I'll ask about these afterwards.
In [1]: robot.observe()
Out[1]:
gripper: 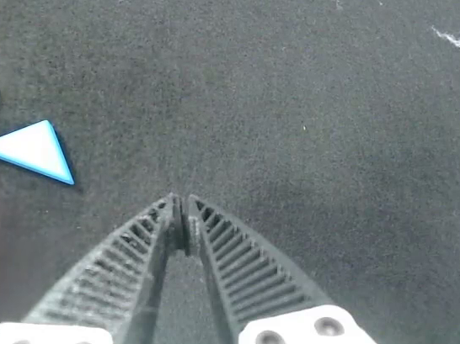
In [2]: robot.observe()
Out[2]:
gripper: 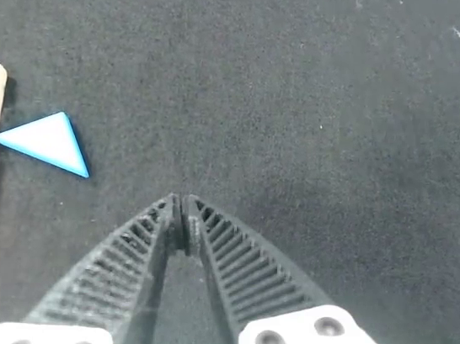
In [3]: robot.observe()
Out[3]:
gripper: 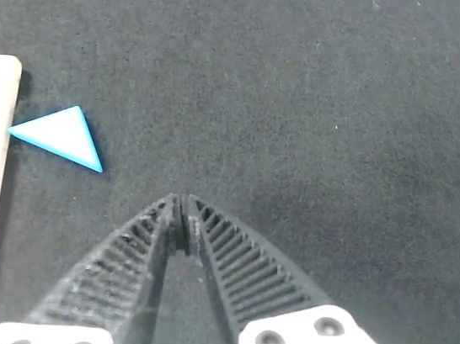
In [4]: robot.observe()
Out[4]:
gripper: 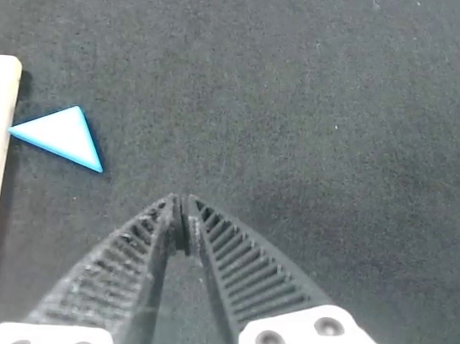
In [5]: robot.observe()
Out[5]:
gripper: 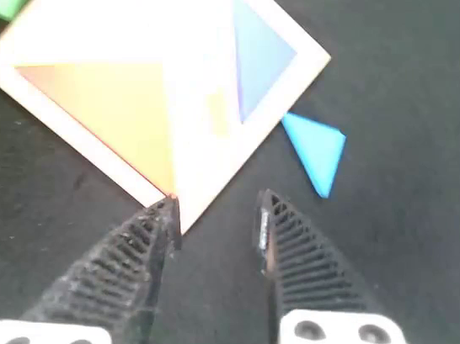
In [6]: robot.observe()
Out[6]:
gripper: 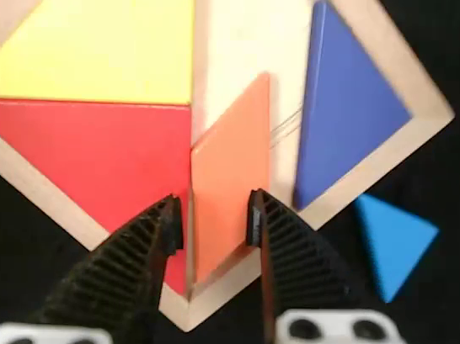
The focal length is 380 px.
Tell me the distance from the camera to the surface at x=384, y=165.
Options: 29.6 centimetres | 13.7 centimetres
13.7 centimetres
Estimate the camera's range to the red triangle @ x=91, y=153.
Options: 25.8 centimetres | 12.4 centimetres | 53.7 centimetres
12.4 centimetres
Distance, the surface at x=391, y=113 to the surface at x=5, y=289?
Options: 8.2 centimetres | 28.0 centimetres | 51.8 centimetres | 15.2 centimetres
15.2 centimetres
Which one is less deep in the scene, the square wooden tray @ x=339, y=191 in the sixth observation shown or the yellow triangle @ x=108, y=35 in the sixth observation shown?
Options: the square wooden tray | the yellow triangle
the yellow triangle
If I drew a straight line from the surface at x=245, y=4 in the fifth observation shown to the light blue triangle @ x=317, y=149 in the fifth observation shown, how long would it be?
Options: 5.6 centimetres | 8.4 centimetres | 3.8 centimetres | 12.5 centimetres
8.4 centimetres
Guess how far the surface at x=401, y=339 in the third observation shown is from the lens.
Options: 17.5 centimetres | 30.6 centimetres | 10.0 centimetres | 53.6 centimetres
17.5 centimetres
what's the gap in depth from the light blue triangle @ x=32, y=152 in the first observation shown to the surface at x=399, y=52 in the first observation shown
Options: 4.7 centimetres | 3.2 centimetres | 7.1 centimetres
4.7 centimetres
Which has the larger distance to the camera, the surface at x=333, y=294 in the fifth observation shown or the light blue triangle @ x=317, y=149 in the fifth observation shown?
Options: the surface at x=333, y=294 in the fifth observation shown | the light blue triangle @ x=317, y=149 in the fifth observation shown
the light blue triangle @ x=317, y=149 in the fifth observation shown
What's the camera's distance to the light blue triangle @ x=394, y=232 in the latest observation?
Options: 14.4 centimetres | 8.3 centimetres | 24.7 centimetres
14.4 centimetres
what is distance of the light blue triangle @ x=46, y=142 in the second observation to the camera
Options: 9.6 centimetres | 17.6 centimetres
17.6 centimetres
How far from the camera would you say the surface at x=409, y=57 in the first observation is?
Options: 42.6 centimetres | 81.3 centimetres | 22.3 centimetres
22.3 centimetres
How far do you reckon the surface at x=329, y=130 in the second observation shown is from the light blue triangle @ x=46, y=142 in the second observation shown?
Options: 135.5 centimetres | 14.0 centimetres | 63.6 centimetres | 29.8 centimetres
14.0 centimetres
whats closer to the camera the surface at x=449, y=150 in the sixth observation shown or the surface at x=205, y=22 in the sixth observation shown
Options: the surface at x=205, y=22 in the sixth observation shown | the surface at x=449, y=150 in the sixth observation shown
the surface at x=205, y=22 in the sixth observation shown
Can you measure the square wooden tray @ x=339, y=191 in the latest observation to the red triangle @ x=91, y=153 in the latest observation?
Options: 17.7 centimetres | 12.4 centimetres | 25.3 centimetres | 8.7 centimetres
8.7 centimetres
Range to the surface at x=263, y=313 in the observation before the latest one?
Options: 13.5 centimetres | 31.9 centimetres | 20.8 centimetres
20.8 centimetres
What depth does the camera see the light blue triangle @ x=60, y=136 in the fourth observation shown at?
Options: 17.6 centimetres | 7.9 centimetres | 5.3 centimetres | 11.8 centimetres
17.6 centimetres
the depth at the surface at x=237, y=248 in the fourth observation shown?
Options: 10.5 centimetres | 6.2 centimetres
10.5 centimetres
